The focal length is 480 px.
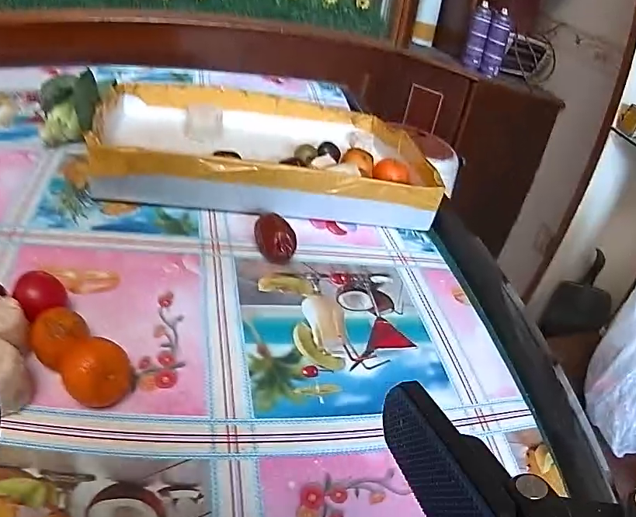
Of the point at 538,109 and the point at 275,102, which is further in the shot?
the point at 538,109

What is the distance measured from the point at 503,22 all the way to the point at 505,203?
24.95 inches

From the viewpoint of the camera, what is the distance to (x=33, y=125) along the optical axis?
16.54 inches

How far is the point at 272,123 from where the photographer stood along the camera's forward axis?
0.501m

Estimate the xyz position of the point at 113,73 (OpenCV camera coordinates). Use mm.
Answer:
(-249, -238, 531)

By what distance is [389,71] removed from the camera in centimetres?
139.2

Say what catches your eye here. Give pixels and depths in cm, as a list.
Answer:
- lone dark red fruit [274, 237]: 31.6 cm
- yellow-rimmed tray [261, 184]: 35.0 cm

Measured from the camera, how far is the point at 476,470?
80 millimetres

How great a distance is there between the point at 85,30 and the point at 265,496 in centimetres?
126.8

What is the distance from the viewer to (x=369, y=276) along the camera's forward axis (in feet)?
1.125

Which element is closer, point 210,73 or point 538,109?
point 210,73

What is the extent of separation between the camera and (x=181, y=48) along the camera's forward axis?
3.858 feet

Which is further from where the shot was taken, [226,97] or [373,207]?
[226,97]

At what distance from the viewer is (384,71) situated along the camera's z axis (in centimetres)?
138.7

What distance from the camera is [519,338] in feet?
1.044

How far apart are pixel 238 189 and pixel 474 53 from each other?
4.203 feet

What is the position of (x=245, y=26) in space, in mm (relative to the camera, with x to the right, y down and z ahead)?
(-171, -634, 1186)

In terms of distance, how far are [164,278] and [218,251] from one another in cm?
4.7
